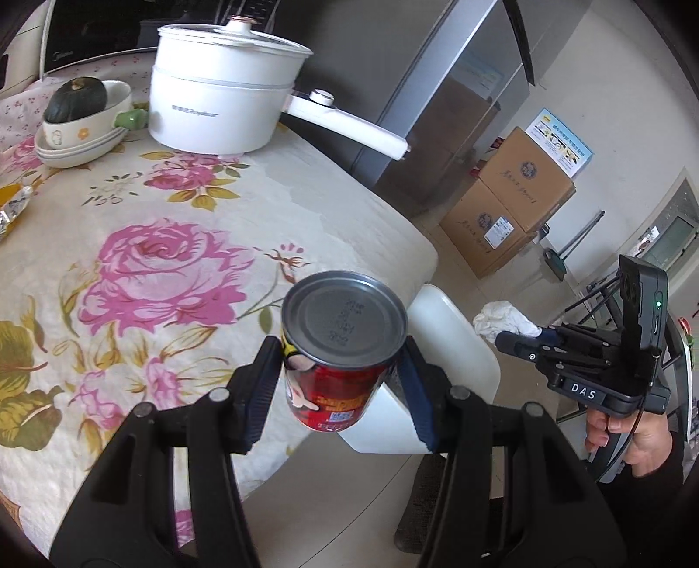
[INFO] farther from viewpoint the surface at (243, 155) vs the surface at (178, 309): surface at (243, 155)
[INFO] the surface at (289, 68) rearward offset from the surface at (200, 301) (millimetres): 64
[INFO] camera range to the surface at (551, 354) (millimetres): 149
